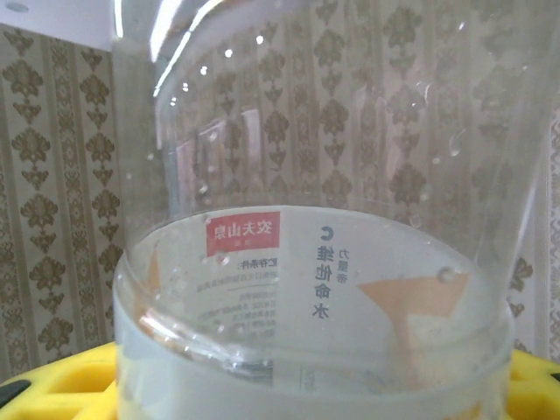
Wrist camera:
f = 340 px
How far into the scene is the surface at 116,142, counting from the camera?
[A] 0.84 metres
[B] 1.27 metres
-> [A] 0.84 metres
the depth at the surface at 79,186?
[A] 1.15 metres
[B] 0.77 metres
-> [B] 0.77 metres
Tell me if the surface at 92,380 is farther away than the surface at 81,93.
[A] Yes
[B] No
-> [B] No
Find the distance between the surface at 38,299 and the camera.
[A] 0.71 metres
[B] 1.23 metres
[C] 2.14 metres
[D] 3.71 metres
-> [A] 0.71 metres
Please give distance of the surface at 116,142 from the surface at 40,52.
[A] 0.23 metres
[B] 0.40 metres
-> [A] 0.23 metres
